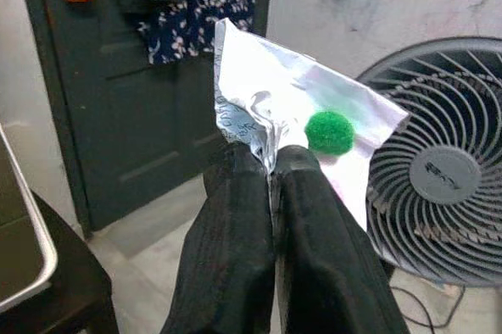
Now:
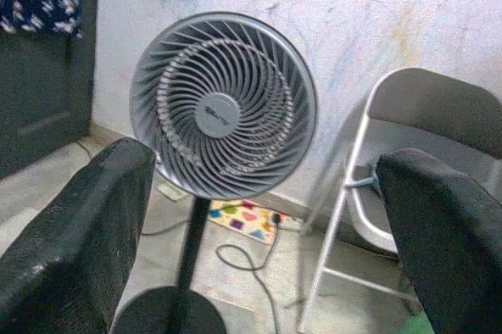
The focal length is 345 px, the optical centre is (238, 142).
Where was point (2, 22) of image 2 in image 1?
[189, 48]
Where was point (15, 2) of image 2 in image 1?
[200, 28]
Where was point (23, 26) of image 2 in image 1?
[204, 49]
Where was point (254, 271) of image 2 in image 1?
[433, 330]
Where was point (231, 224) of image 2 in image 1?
hidden
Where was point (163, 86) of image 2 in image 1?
hidden
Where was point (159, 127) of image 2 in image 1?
hidden
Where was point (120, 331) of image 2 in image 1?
out of view
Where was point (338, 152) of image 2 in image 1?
out of view
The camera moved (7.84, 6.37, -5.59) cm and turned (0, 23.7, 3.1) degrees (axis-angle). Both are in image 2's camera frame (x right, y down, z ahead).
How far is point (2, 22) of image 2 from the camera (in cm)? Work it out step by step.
Same point in image 1: (189, 48)
Lens distortion: small
Without the rotation = (189, 48) rotated by (0, -23.7, -3.1) degrees = (18, 40)
Shift in y = 40 - 22 = 18 px
Pixels from centre = 40 - 142 = -102 px
Depth = (focal length * move down - pixels from centre * move ahead) / shift = (345 * 6.37 - (-102) * (-5.59)) / 18 = (2197.65 - 570.18) / 18 = 1627.47 / 18 = 90.4 cm
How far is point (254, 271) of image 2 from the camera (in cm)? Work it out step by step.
Same point in image 1: (433, 330)
Lens distortion: small
Without the rotation = (433, 330) rotated by (0, -23.7, -3.1) degrees = (281, 300)
Shift in y = 300 - 271 = 29 px
Pixels from centre = 300 - 142 = 158 px
Depth = (focal length * move down - pixels from centre * move ahead) / shift = (345 * 6.37 - 158 * (-5.59)) / 29 = (2197.65 - (-883.22)) / 29 = 3080.87 / 29 = 106.2 cm
